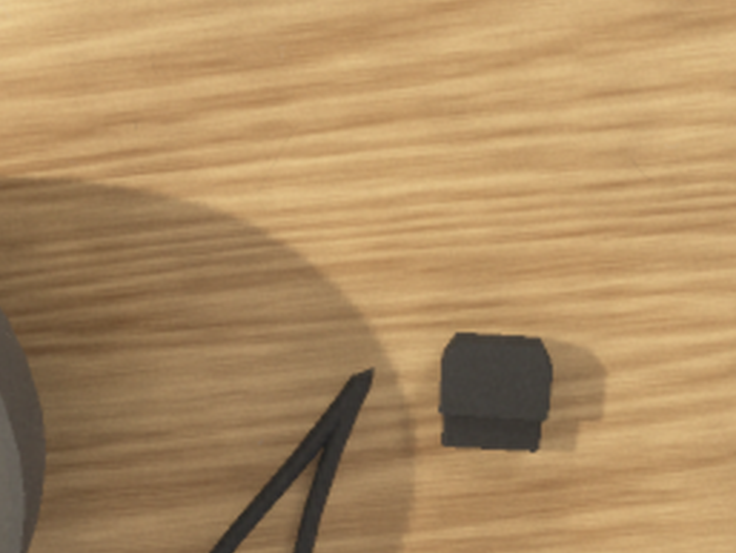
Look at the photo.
> What's the z-distance of pixel (731, 439) from the camera? (in millimetres) Digits only.
261
> What distance is the plug at (494, 391) from the camera at? (in millimetres) Digits only.
252
> What depth does the camera see pixel (173, 405) at? (in millimetres) Digits only.
274
